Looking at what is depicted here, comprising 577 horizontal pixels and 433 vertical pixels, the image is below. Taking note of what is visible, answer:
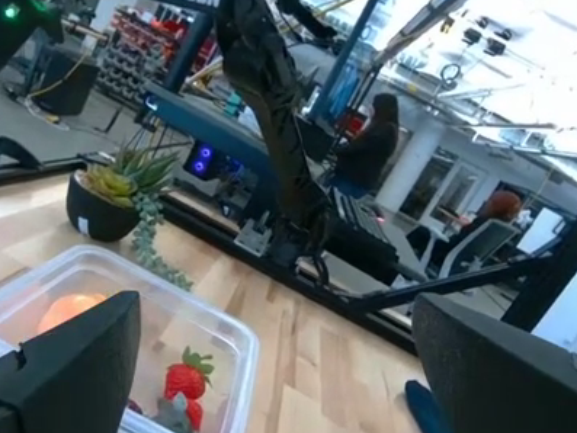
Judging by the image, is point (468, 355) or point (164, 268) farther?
point (164, 268)

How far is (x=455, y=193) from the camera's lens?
14.832ft

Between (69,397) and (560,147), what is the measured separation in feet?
16.471

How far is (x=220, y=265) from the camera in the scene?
0.685 meters

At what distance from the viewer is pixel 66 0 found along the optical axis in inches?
14.34

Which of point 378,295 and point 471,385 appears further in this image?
point 378,295

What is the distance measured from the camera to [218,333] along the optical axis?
1.267ft

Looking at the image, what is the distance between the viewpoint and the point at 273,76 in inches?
20.53

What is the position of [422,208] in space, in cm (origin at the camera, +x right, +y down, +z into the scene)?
(124.1, -7.2, 460.0)

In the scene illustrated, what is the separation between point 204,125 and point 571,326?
3.744 metres

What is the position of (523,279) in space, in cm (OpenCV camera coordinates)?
(35.4, 9.7, 75.2)

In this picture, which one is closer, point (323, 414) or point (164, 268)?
point (323, 414)

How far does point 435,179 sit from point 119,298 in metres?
4.694

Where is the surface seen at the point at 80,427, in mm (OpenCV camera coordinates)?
(-33, 34, 71)

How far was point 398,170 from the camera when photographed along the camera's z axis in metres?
4.642

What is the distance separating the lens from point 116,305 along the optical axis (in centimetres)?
9.1

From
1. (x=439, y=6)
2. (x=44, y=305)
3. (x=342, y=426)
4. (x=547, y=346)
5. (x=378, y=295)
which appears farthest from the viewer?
(x=439, y=6)

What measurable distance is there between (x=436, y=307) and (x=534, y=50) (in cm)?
513.8

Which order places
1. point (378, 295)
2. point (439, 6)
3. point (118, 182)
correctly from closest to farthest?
point (118, 182), point (378, 295), point (439, 6)

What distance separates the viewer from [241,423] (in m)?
0.272

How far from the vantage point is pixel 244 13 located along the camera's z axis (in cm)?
47.0

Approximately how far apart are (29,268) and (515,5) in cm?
490.5

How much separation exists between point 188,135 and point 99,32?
3.516 metres
